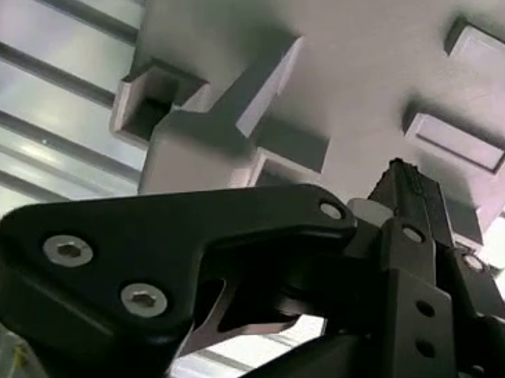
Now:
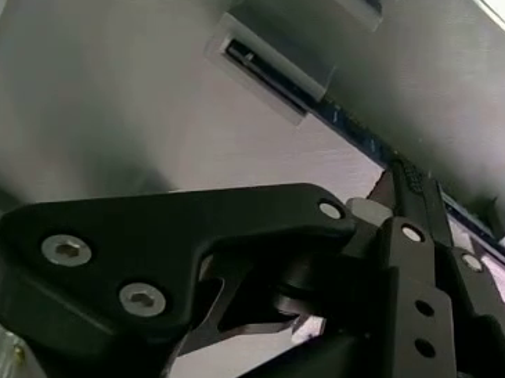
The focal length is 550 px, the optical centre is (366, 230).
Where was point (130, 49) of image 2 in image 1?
out of view
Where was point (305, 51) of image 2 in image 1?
out of view
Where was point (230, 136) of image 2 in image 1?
out of view
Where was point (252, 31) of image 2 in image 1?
out of view
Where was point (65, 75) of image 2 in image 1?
out of view
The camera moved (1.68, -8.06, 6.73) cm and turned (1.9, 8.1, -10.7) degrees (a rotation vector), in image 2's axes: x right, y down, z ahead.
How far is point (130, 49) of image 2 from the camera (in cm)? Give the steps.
Same point in image 1: out of view, so can't triangulate
Estimated depth ≈ 17.8 cm
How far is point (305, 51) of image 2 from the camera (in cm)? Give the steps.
Same point in image 1: out of view, so can't triangulate
Estimated depth ≈ 17.3 cm
